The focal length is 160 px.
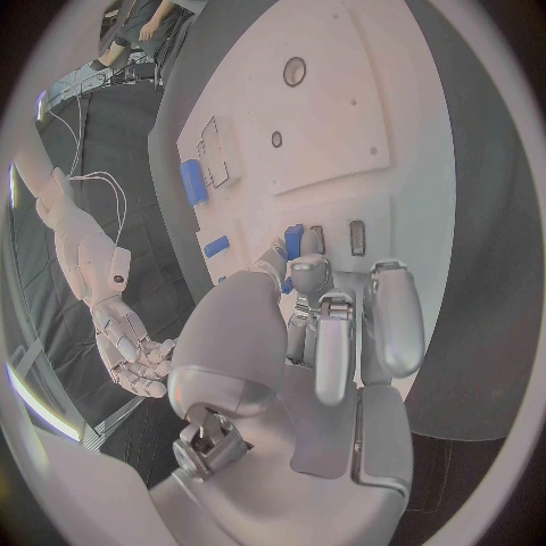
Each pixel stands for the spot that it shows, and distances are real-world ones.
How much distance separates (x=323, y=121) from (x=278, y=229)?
10.1 cm

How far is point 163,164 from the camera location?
0.36m

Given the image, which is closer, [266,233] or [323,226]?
[323,226]

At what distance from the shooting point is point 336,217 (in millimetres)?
121

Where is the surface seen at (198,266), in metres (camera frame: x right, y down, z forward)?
(-0.231, -0.019, 0.431)

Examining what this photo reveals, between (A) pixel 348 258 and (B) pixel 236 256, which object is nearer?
(A) pixel 348 258

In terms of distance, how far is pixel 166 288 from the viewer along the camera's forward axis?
985mm

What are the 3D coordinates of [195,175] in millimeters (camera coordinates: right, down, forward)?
(-134, -132, 219)

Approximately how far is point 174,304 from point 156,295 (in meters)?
0.17

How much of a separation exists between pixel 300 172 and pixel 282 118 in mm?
44

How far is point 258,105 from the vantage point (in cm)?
12.0

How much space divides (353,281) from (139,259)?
3.791ft

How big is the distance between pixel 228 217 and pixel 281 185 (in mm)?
118

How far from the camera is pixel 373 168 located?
87mm

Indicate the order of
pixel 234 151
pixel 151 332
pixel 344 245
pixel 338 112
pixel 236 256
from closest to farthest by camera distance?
pixel 338 112 < pixel 344 245 < pixel 234 151 < pixel 236 256 < pixel 151 332

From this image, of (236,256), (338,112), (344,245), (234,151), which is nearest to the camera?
(338,112)

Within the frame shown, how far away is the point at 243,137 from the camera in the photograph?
0.488 feet

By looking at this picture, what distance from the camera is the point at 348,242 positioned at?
0.12 m

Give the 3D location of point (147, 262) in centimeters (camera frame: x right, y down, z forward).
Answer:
(-85.9, -6.6, 83.0)

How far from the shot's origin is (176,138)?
267 mm

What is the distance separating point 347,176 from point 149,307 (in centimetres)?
124.5

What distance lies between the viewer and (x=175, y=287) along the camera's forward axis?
105.5cm
